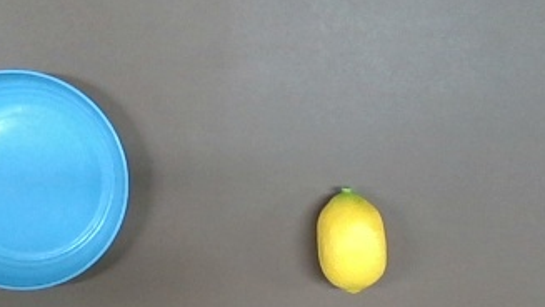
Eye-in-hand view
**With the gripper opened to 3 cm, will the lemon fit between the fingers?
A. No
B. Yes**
A

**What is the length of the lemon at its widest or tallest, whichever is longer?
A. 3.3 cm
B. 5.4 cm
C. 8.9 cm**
C

